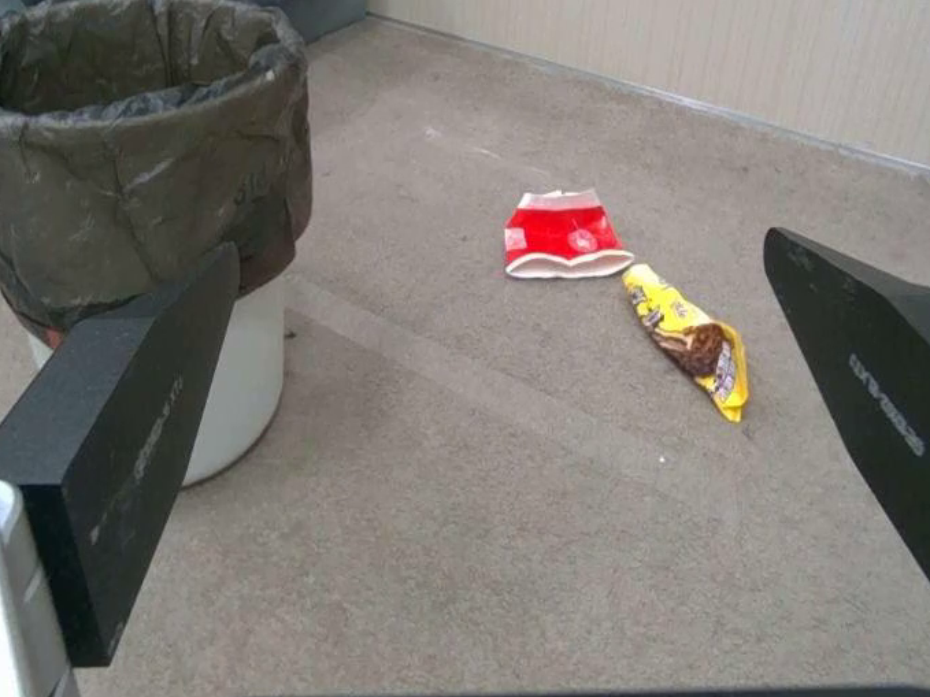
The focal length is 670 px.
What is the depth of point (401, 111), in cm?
121.6
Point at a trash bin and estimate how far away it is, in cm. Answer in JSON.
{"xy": [129, 128], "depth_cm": 41.0}
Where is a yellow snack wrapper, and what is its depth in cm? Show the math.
Position in the image: (704, 347)
Edge pixels: (631, 267), (747, 392)
Size in the image = √((747 - 631)² + (392 - 267)²) = 171 px
True size ≈ 18.3 cm
Distance = focal length × true size / size in the image = 670 × 18.3 / 171 = 71.7 cm
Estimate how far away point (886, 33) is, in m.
1.165
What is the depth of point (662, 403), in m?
0.708
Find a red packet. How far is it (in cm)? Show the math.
Position in the image: (558, 230)
Edge pixels: (504, 234), (614, 234)
Size in the image = 614 - 504 = 110 px
True size ≈ 15.0 cm
Distance = focal length × true size / size in the image = 670 × 15.0 / 110 = 91.4 cm
